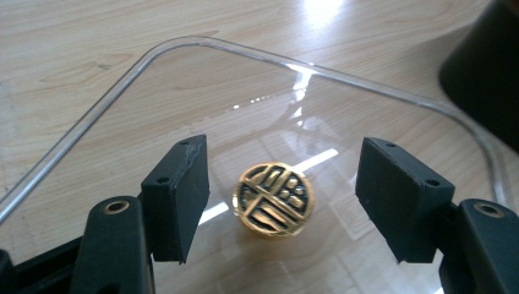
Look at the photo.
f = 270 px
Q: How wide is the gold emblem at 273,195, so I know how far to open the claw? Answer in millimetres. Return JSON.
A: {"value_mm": 33}
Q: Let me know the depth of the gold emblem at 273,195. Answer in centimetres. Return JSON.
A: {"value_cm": 10.9}
